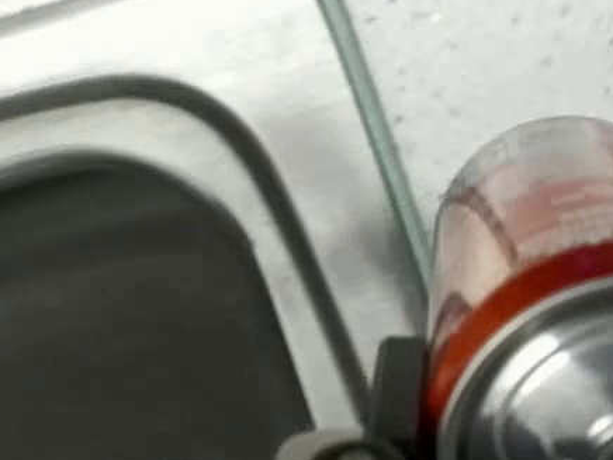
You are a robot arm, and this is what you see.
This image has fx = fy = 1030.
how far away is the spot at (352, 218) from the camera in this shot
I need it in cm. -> Roughly 30.1 centimetres.
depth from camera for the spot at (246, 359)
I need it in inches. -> Estimated at 17.8 inches.
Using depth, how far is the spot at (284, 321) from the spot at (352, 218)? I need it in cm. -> Close to 3.9 centimetres.
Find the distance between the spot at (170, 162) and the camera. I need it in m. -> Around 0.309 metres.
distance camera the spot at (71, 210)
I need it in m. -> Somewhere near 0.437 metres.
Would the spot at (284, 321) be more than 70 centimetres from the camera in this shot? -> No
